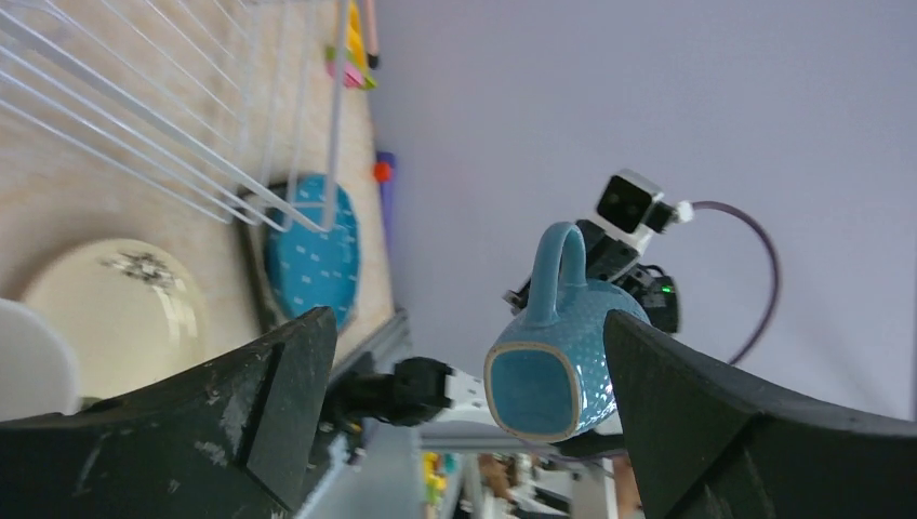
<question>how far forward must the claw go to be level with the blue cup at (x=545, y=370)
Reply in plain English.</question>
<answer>Roughly 2 cm.</answer>
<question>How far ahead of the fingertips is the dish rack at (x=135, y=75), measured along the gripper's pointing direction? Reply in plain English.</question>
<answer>Around 26 cm forward.</answer>
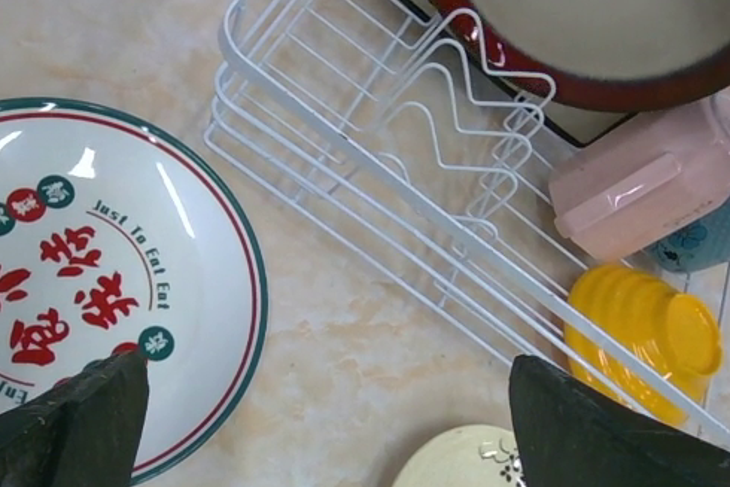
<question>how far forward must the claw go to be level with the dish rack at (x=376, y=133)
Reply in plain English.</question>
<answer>Roughly 29 cm.</answer>
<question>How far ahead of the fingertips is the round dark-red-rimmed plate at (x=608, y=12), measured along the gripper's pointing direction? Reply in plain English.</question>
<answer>Around 27 cm forward.</answer>
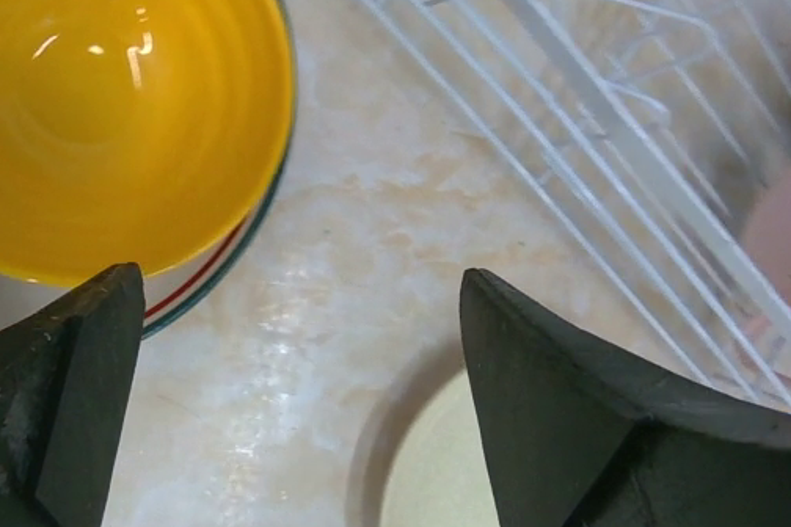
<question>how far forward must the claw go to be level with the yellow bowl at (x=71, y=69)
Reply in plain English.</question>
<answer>Roughly 9 cm.</answer>
